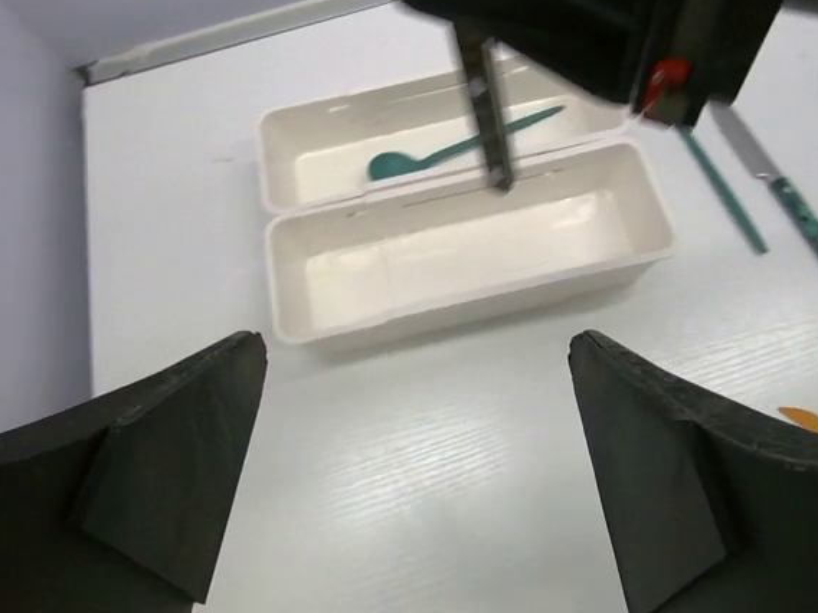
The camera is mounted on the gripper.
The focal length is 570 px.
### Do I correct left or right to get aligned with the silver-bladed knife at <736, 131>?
right

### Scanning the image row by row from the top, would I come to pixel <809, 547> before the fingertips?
No.

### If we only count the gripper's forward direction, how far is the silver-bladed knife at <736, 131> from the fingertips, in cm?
Looks like 30.0cm.

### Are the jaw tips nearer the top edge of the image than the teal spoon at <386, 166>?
No.

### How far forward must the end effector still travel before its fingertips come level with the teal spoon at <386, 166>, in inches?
The teal spoon at <386, 166>: 10.8in.

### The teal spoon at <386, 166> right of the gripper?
No.

